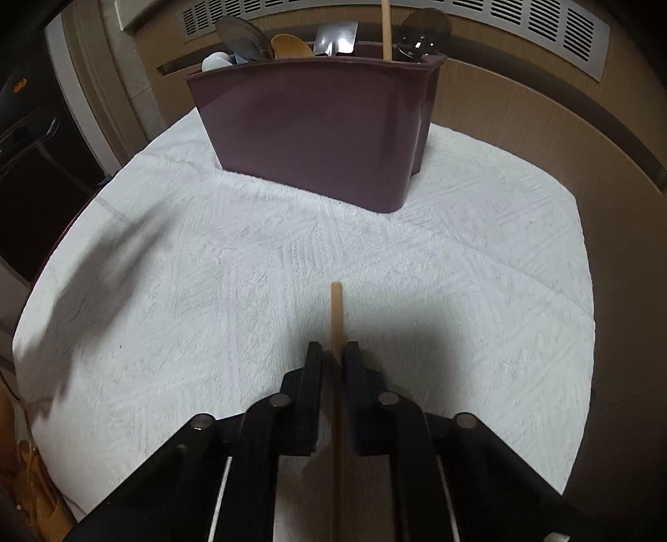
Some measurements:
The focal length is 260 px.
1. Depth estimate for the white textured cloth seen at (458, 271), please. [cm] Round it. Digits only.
14
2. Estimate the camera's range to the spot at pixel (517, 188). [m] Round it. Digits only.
0.18
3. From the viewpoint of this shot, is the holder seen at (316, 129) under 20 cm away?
yes
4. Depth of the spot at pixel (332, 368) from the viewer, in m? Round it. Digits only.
0.12
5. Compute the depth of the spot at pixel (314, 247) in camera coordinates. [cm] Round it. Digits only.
16
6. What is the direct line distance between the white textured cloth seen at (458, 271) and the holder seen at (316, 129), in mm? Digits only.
119
